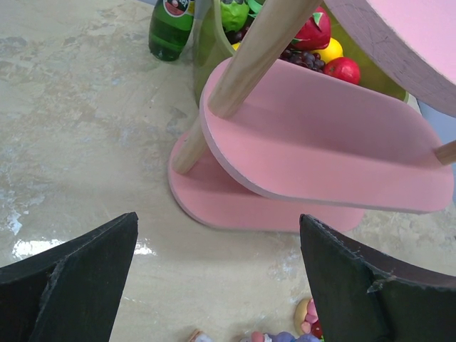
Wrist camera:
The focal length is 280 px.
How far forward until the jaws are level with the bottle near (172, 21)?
About 39.5 centimetres.
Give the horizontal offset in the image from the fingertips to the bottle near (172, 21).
8.6 centimetres to the left or so.
